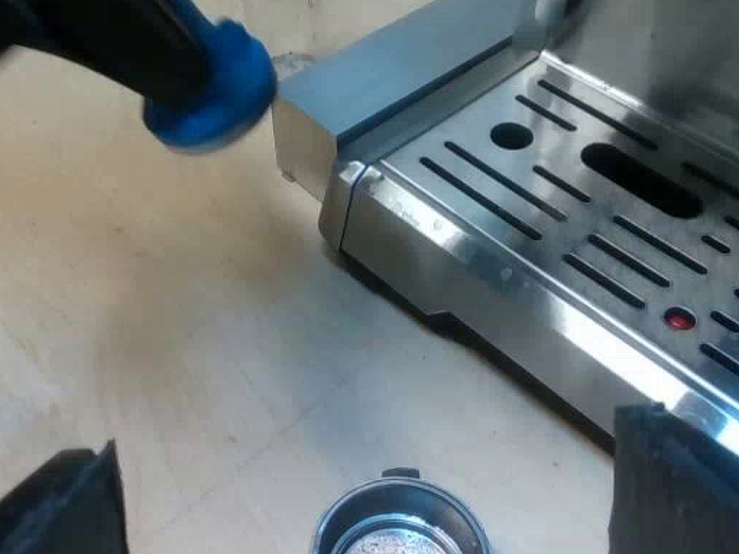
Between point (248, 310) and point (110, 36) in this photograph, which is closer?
point (110, 36)

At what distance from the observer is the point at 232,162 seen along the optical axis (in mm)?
474

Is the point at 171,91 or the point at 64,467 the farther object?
the point at 171,91

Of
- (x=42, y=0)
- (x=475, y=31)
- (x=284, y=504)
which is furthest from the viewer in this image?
(x=475, y=31)

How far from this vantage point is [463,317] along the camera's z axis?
365mm

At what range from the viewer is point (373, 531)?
31.2 centimetres

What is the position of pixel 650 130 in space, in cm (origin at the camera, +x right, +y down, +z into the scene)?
(12.5, -6.5, 39.9)

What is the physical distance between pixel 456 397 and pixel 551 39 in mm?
180

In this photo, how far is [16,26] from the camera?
22.7 centimetres

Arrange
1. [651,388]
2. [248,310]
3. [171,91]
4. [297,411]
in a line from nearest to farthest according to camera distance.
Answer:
[171,91], [651,388], [297,411], [248,310]

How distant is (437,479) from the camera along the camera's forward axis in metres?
0.35

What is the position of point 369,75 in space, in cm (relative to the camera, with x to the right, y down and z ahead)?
(0.0, -9.9, 43.8)

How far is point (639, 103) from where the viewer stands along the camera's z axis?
409 millimetres

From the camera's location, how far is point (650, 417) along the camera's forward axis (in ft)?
0.34

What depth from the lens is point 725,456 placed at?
0.300 feet

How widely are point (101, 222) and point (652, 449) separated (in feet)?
1.26

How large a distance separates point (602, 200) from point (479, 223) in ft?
0.17

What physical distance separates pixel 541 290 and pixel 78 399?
0.646 ft

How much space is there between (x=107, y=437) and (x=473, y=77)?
0.24 m

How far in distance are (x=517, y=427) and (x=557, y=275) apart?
2.61 inches

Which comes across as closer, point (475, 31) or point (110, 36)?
point (110, 36)

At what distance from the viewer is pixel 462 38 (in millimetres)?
458

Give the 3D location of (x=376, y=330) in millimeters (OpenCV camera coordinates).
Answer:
(3, 24, 396)
